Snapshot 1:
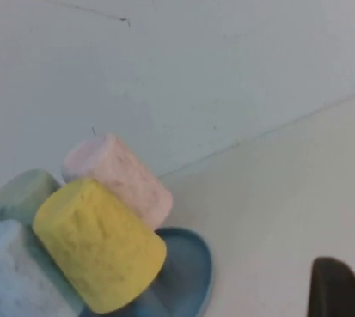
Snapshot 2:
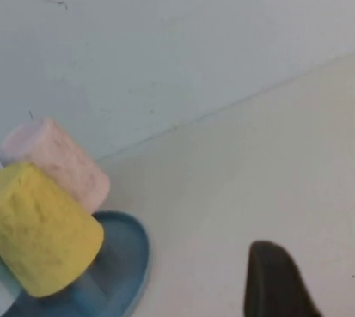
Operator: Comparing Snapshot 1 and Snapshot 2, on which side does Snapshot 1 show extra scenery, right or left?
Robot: left
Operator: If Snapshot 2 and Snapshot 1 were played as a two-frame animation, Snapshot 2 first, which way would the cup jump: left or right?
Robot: right
